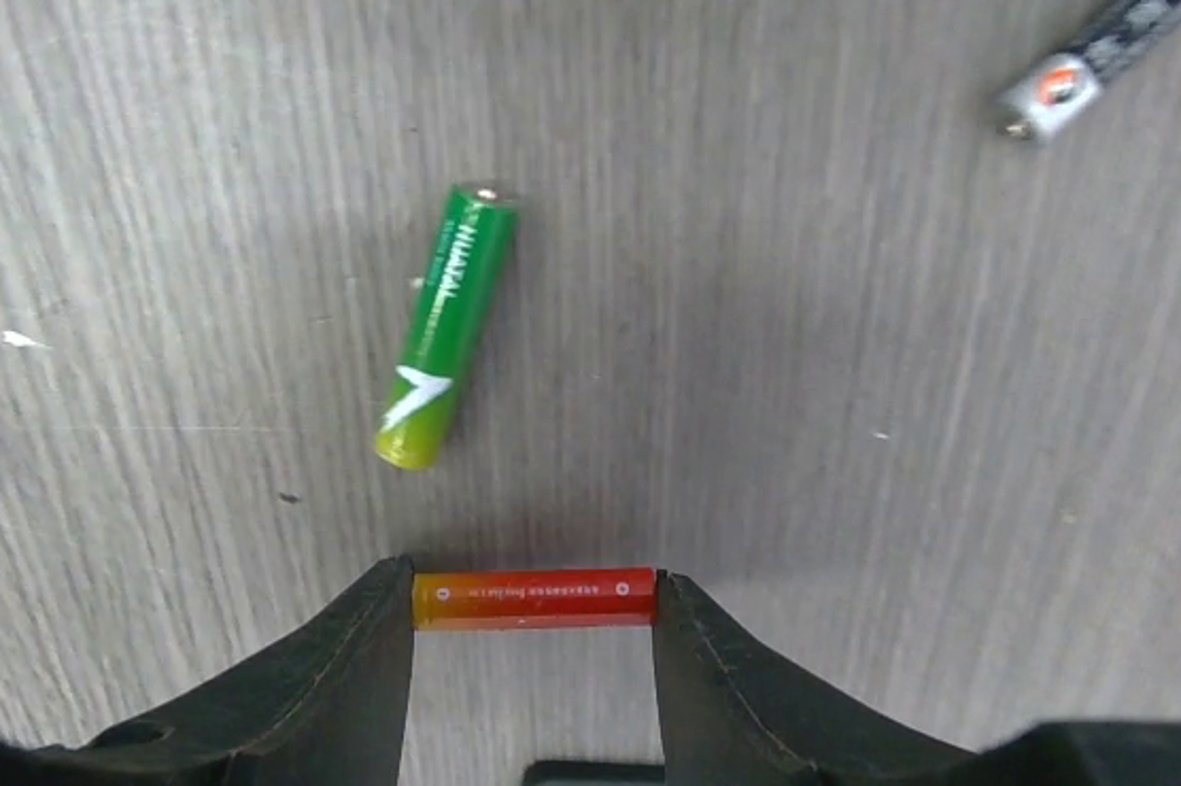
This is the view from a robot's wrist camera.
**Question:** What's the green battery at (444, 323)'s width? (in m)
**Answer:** 0.010 m

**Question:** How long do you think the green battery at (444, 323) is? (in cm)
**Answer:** 4.4 cm

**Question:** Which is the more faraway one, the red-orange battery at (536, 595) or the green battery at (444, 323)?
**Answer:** The red-orange battery

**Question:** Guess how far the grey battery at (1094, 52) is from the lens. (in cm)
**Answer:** 11.3 cm

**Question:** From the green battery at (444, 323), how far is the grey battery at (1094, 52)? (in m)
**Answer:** 0.097 m

